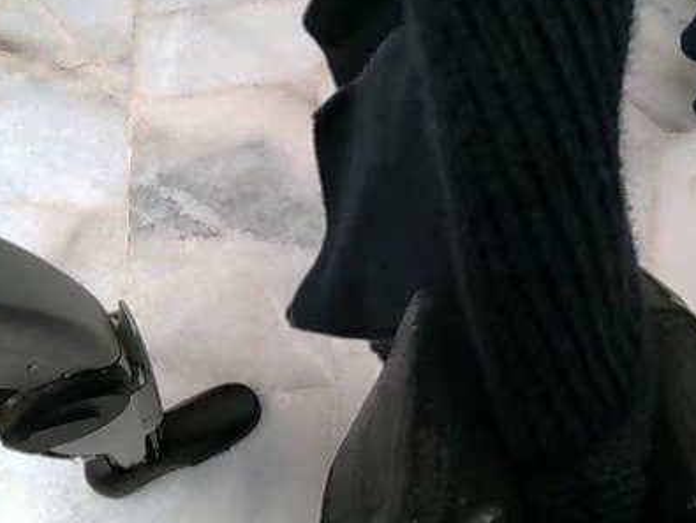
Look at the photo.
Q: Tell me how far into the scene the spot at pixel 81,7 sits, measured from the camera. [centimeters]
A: Approximately 106.2 centimeters.
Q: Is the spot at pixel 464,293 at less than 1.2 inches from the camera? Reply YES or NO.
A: NO
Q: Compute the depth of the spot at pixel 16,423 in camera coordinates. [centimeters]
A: Maybe 42.3 centimeters.
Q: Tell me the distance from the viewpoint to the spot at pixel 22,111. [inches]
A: The depth is 39.1 inches.
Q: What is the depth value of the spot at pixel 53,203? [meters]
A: Looks like 0.929 meters.
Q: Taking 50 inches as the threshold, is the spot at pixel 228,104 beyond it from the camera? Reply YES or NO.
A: NO
